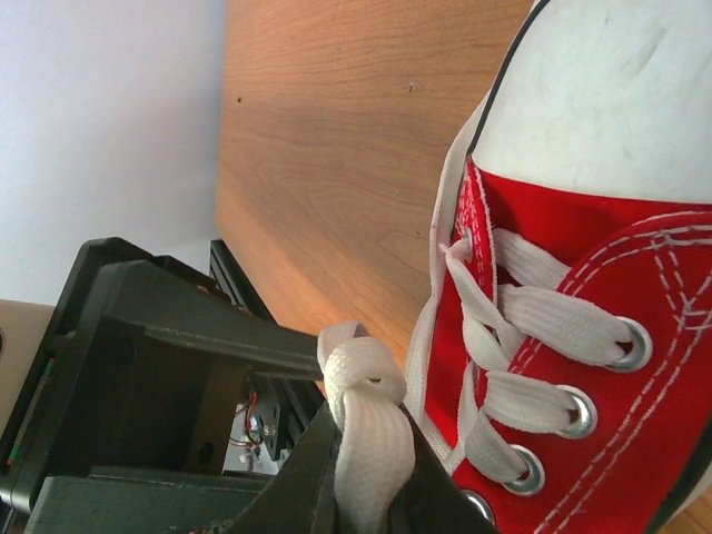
- In this picture, the shoe @ column 560, row 362 is left of the gripper or right?
- Right.
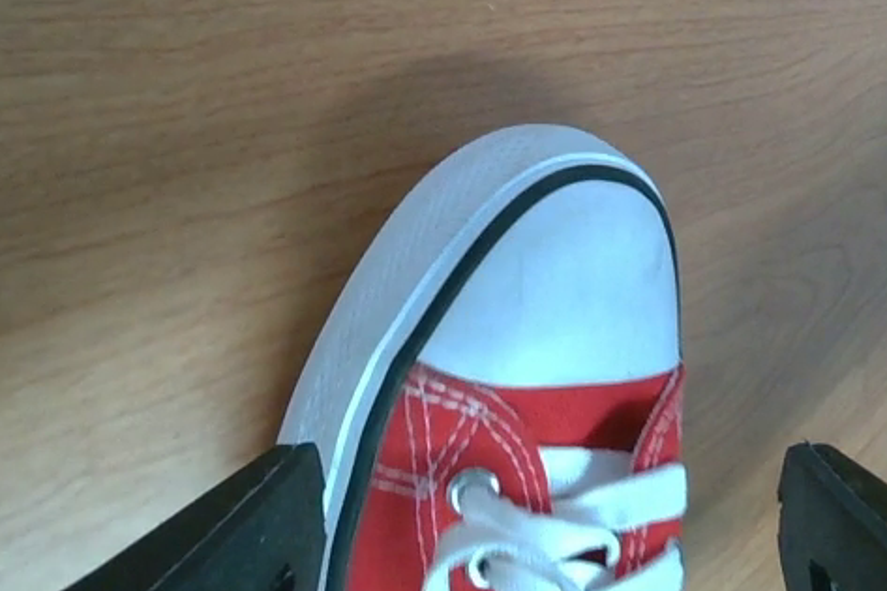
- In this picture, the shoe is left of the gripper or right?
- Left.
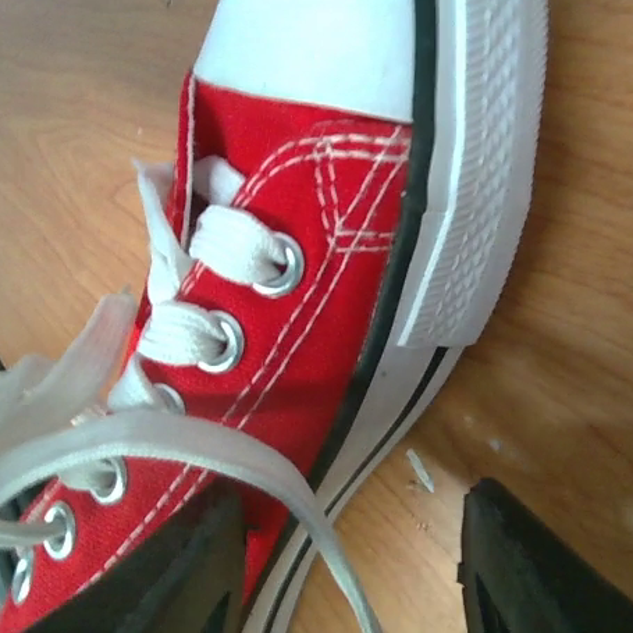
- In this picture, the white sole is left of the gripper or right?
- Right.
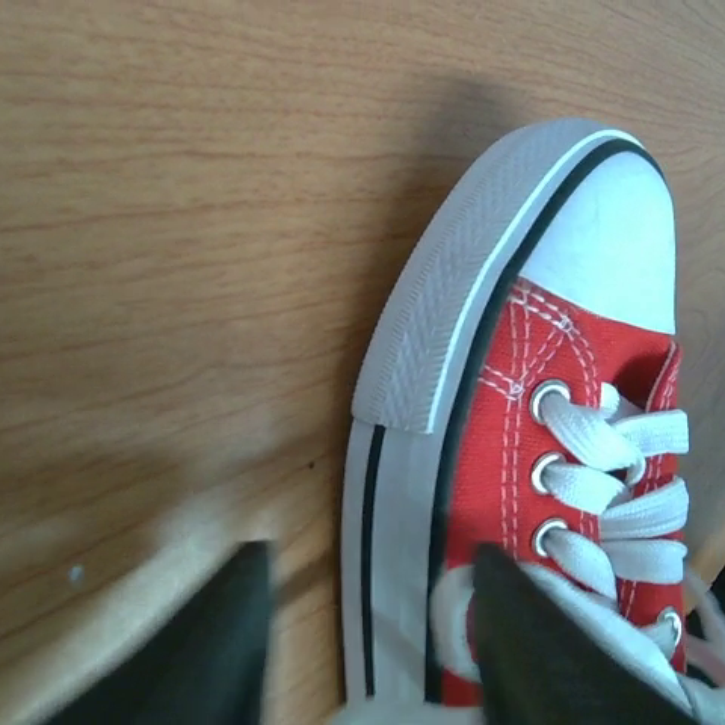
- In this picture, the white rubber toe cap is left of the gripper or right?
- Right.
